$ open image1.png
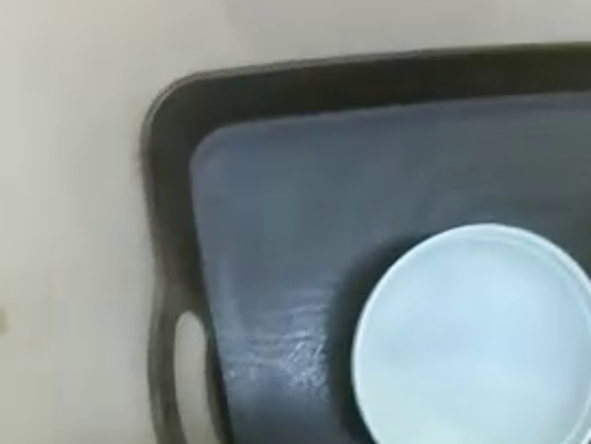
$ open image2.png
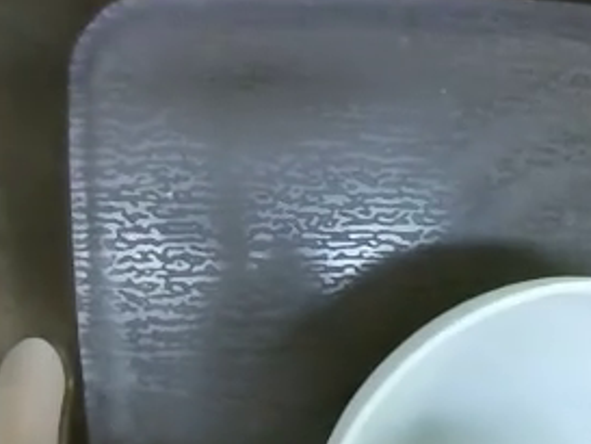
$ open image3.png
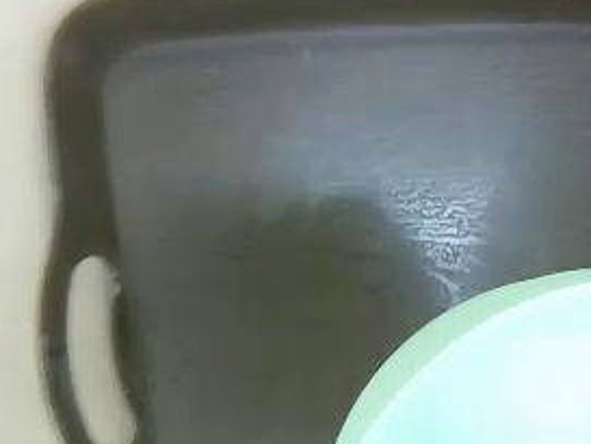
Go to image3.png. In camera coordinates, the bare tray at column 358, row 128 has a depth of 12.9 in.
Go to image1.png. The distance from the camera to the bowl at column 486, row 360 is 12.7 in.
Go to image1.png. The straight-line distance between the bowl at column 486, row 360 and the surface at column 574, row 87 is 6.2 in.
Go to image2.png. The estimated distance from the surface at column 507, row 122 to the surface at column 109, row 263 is 4.3 in.
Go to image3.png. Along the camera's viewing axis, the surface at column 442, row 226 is 13.1 in out.
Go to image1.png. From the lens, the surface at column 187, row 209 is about 13.9 in away.
